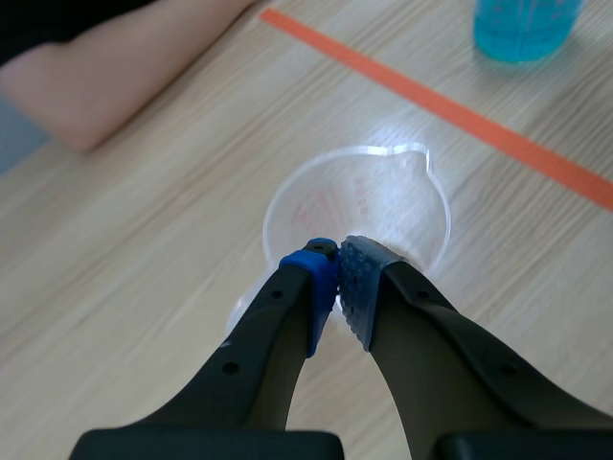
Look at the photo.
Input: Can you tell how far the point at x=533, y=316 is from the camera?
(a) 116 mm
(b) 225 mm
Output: b
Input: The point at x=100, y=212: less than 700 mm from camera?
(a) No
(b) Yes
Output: b
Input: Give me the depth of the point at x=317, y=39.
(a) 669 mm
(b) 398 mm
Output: b
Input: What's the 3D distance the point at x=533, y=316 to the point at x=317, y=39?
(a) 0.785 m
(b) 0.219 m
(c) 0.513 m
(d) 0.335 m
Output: d
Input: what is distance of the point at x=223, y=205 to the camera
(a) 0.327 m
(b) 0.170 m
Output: a
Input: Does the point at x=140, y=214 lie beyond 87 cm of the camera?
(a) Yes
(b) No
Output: b
